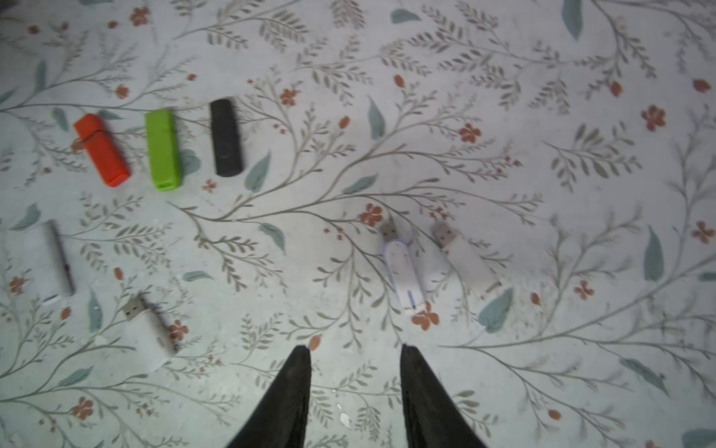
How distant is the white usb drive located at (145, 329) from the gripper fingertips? 7 inches.
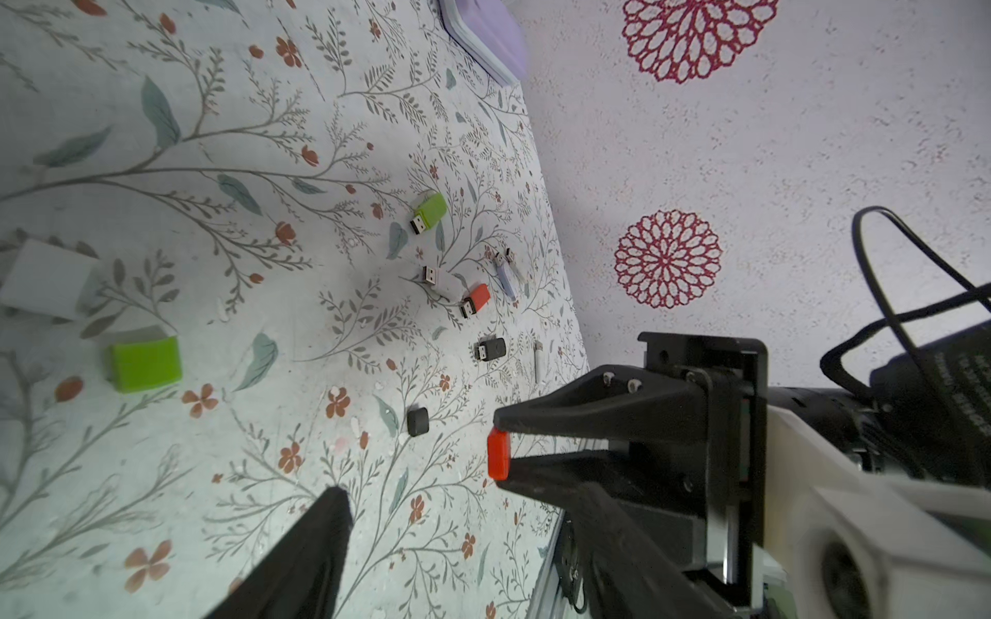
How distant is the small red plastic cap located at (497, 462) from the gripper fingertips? 2 inches.
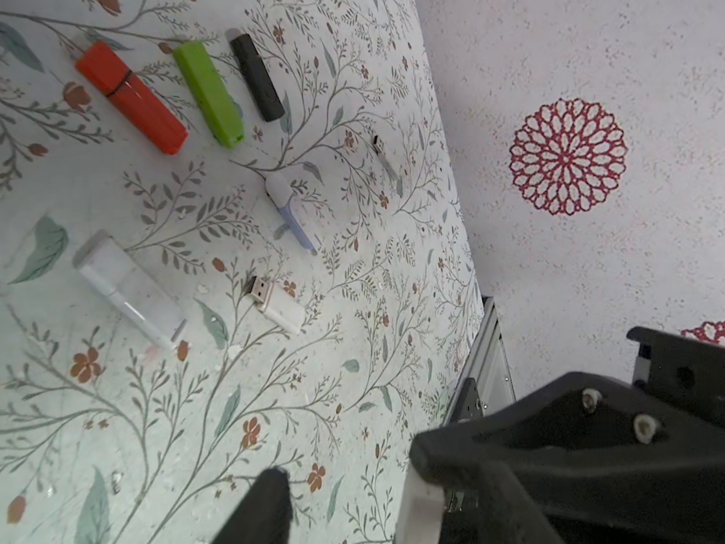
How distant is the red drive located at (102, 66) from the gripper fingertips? 8 inches.
